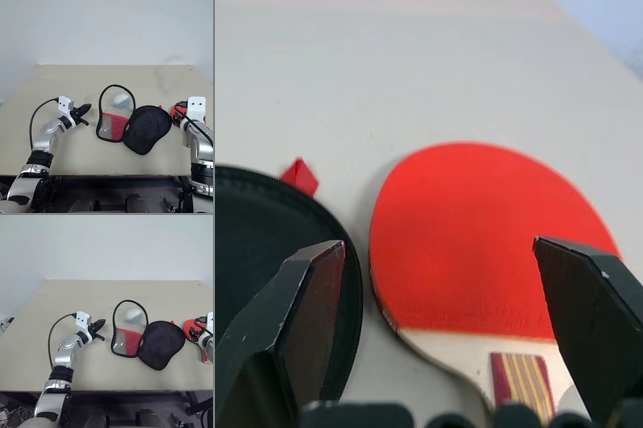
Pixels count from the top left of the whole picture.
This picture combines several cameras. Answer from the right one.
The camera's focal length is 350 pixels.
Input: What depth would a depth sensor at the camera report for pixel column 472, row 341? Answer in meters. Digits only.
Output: 0.190
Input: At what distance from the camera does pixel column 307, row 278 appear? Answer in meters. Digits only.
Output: 0.072
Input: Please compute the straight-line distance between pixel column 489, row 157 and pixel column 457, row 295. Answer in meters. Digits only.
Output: 0.134
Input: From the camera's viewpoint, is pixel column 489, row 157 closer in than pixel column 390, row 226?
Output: no
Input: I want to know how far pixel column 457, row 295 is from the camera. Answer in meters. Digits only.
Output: 0.203
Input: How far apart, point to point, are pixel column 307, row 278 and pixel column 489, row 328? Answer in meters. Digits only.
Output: 0.145
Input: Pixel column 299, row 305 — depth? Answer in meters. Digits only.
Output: 0.066
